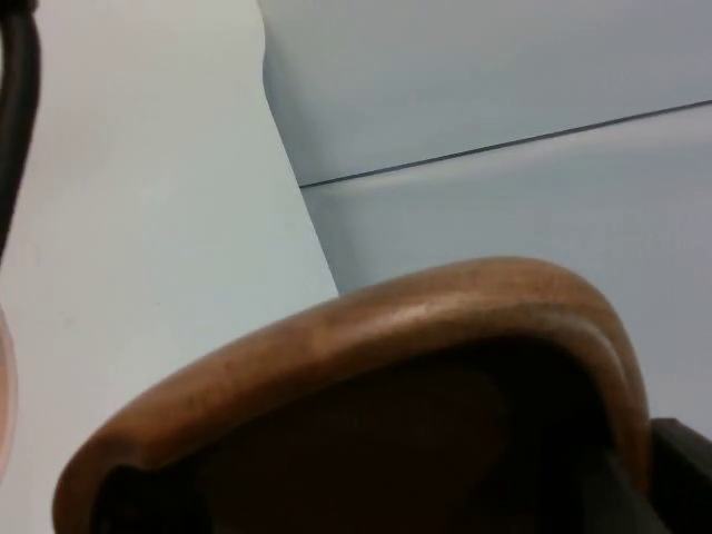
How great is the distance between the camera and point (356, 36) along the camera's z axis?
51.4 cm

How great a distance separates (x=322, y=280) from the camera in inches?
23.14

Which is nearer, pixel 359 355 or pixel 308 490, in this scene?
pixel 359 355

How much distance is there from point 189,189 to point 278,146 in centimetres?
10.8

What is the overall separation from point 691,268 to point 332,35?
0.312 m

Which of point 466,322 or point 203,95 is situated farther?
point 203,95

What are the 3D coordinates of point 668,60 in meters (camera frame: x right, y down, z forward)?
(0.194, -0.140, 0.425)

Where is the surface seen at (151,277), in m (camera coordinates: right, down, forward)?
(-0.132, -0.006, 0.443)

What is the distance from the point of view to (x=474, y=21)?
46.4cm

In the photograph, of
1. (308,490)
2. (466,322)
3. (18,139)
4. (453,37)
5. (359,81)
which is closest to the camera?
(466,322)

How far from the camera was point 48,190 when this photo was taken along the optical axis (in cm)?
39.1

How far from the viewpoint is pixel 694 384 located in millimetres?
499

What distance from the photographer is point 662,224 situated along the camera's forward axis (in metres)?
0.464

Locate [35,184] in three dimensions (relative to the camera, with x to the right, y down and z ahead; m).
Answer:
(-0.180, -0.058, 0.385)

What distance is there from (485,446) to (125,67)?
1.314 ft

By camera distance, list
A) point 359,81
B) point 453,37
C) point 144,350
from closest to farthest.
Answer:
point 144,350 < point 453,37 < point 359,81

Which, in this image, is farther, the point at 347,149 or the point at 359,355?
the point at 347,149

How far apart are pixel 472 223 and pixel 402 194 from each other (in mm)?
64

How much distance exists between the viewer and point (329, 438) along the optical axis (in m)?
0.118

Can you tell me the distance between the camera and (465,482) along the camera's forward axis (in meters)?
0.123

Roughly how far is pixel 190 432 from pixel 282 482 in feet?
0.080

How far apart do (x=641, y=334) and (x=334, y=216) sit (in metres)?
0.269

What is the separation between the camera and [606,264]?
19.40 inches
